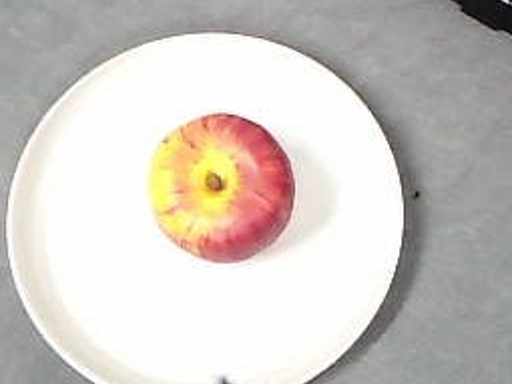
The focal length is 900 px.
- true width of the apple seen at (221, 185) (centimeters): 6.8
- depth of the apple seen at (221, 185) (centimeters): 42.2
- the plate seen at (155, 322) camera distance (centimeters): 45.4
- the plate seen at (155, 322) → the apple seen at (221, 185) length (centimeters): 8.1
